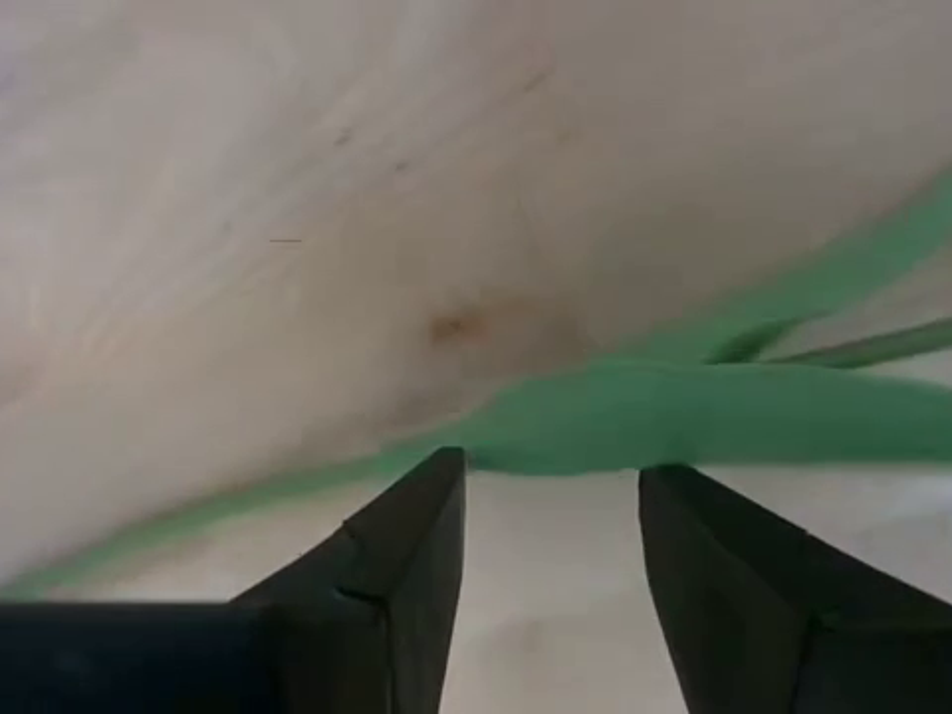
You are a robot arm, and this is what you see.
Relative to my fingertips, how far to the side is the long leaf near (x=750, y=419)? -> 1.3 inches to the right
vertical distance from gripper axis to the long leaf near (x=750, y=419) (tool frame)? -> 0.4 inches up
